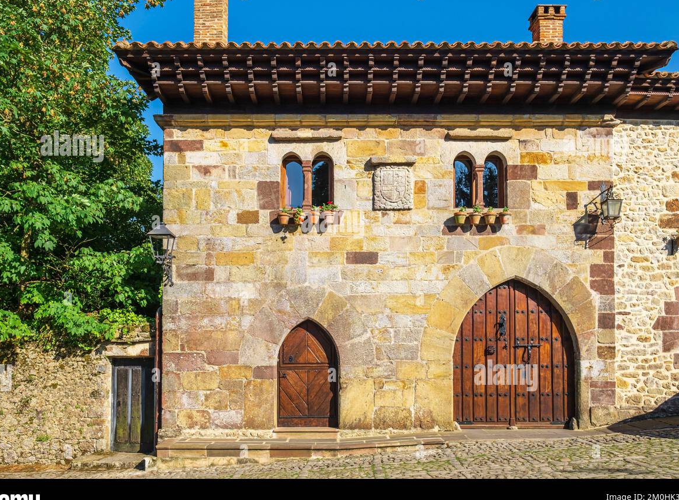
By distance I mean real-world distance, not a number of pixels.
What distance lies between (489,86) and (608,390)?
17.9 ft

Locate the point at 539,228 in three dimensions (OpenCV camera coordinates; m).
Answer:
(3.43, -0.37, 7.88)

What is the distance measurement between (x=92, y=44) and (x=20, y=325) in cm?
616

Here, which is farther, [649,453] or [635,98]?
[635,98]

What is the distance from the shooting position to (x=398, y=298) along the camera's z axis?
769cm

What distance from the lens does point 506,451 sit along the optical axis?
6.83 m

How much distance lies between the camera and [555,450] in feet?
22.4

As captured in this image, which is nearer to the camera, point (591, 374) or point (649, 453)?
point (649, 453)

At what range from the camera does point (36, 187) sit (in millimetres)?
7504

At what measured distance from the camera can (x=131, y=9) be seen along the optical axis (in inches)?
465

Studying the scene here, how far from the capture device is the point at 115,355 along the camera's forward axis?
8.11 metres

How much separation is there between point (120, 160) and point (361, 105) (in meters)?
5.41

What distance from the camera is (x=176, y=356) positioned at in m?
7.58

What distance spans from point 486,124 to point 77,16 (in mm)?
8486

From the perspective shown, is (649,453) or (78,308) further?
(78,308)

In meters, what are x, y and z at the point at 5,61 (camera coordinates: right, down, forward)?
(-5.56, -3.13, 7.51)

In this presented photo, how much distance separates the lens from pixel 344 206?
780 cm

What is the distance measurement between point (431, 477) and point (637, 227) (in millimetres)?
5718

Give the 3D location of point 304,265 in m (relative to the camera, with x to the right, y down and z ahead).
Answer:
(-0.59, 0.27, 7.70)

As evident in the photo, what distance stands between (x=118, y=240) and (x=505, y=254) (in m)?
7.77

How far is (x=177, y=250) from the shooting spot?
7.69 m
